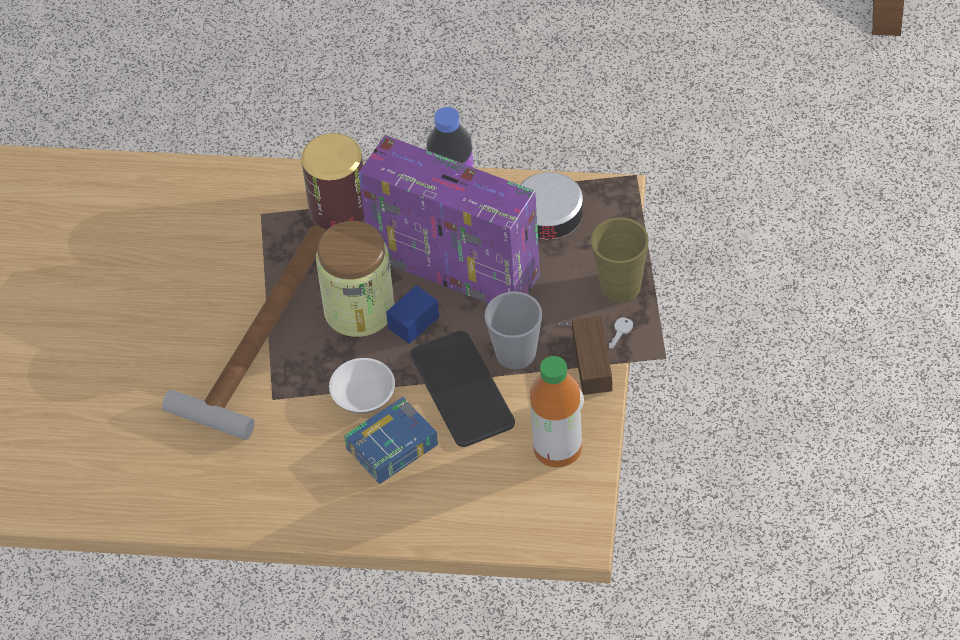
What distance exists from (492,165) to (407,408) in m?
1.379

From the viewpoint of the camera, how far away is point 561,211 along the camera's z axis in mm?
3651

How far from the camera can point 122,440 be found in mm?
3524

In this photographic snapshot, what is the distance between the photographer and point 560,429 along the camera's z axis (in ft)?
11.180

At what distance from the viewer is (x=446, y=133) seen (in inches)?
141.72

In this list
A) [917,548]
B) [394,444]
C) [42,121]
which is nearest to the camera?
[394,444]

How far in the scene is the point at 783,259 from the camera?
15.351 feet

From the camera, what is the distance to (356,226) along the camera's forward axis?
3533 mm

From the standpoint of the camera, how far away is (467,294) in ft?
11.888

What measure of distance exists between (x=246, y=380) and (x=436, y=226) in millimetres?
294

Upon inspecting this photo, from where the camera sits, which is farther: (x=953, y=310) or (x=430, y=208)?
(x=953, y=310)

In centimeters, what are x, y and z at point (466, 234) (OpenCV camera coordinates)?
(-1.6, -10.1, 352.4)

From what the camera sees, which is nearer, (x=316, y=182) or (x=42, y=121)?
(x=316, y=182)

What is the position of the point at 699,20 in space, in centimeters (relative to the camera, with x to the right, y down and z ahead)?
(36.8, -50.2, 498.7)

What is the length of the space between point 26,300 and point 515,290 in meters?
0.606

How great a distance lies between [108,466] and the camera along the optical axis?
3.502 meters

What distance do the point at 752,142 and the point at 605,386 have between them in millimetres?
1386
